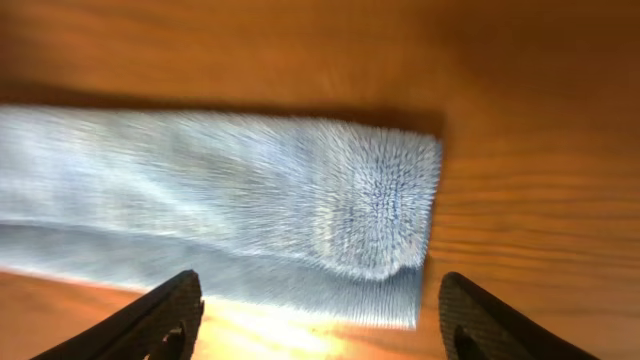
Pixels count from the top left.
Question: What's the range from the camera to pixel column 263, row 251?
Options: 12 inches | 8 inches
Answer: 8 inches

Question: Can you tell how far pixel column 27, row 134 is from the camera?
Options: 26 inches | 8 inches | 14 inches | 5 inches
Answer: 8 inches

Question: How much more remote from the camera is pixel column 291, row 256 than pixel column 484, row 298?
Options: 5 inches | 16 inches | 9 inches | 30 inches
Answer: 5 inches

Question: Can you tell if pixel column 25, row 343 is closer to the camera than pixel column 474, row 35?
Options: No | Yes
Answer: No

